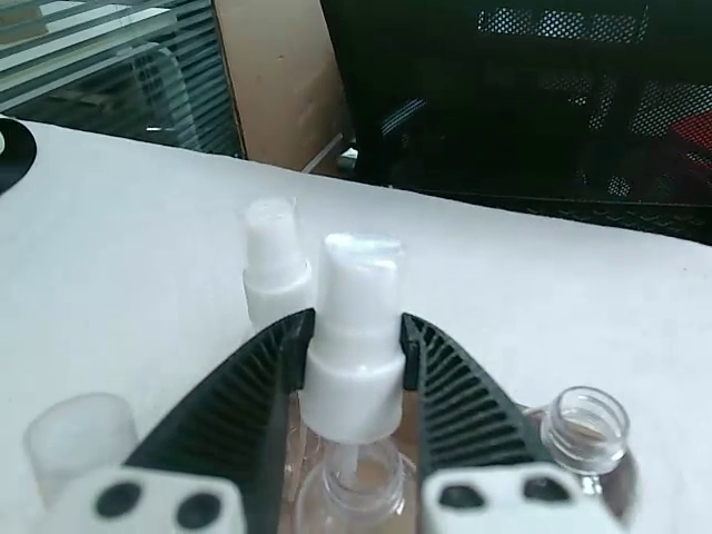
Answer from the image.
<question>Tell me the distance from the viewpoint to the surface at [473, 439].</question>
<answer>Roughly 8.9 centimeters</answer>
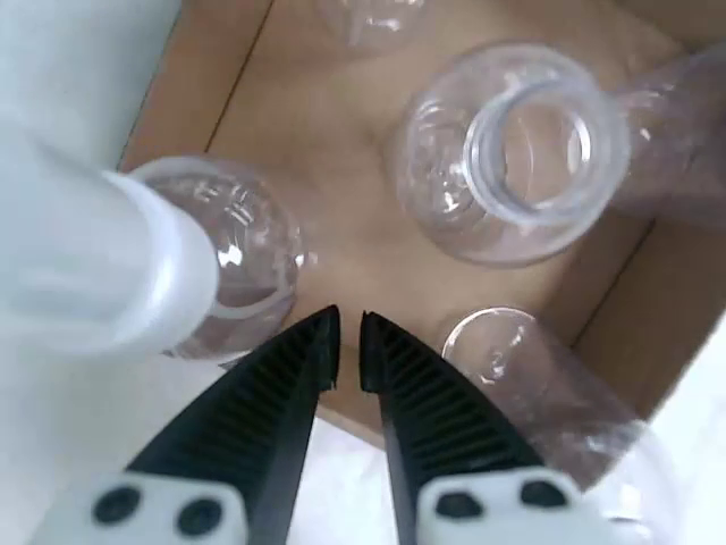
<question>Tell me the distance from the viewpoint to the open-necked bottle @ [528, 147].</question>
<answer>Roughly 19.0 centimeters</answer>
